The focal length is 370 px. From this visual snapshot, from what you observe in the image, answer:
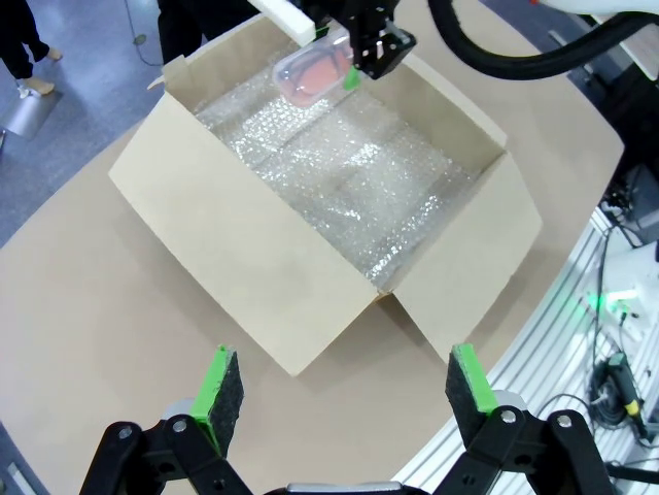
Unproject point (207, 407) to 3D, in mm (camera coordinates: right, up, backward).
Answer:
(-37, -47, -103)

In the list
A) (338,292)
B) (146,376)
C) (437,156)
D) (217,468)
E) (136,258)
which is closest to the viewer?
(217,468)

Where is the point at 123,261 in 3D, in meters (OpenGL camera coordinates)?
(-0.263, -0.011, -0.428)

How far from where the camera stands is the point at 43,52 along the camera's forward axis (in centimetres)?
137.9

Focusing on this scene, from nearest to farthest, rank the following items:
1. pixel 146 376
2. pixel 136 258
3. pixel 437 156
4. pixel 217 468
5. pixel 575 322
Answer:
pixel 217 468 < pixel 146 376 < pixel 136 258 < pixel 437 156 < pixel 575 322

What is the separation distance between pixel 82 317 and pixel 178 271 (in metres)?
0.146

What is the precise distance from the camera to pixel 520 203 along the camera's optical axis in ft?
1.423

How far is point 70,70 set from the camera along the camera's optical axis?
58.95 inches

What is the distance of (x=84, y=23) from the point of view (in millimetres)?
1596

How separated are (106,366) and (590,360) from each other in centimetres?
87.9

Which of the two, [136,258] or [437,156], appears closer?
[136,258]

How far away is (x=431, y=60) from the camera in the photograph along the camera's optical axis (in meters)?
0.584

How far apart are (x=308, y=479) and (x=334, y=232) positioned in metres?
0.305

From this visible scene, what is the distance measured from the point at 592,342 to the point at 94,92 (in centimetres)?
215.8

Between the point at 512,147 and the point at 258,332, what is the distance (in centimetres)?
49.2

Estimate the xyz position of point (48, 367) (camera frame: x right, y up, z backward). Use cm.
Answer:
(-36.7, -15.0, -37.5)

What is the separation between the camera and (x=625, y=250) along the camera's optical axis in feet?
2.338

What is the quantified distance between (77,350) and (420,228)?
18.50 inches

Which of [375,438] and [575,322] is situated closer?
[375,438]

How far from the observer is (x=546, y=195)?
0.544m

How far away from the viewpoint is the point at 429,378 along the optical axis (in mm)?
442

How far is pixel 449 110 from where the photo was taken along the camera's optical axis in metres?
0.456
